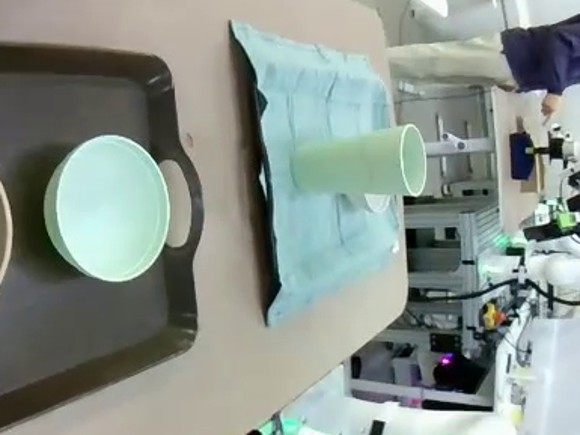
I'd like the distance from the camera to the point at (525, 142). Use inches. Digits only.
92

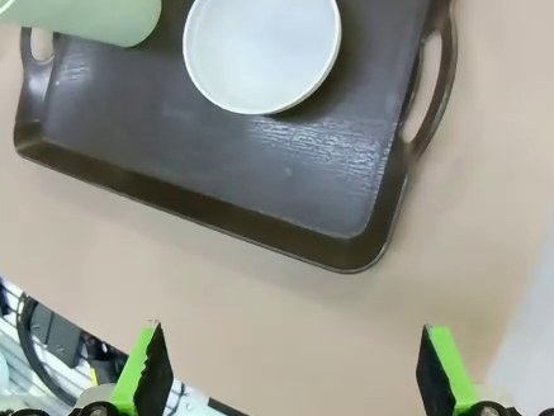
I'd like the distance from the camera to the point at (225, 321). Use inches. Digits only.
15

